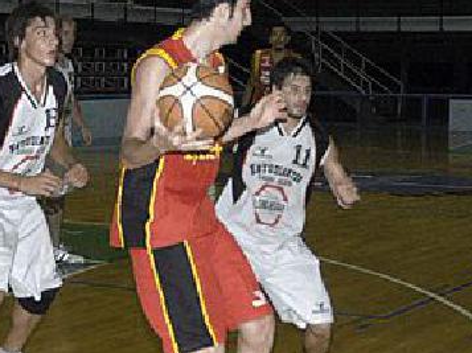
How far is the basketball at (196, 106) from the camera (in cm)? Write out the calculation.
Edge pixels: (156, 103), (234, 103)
True span ~ 24.9 cm
Apparent span = 234 - 156 = 78 px
Focal length ~ 1350 px
Distance = focal length * true span / apparent span = 1350 * 24.9 / 78 = 431.0 cm
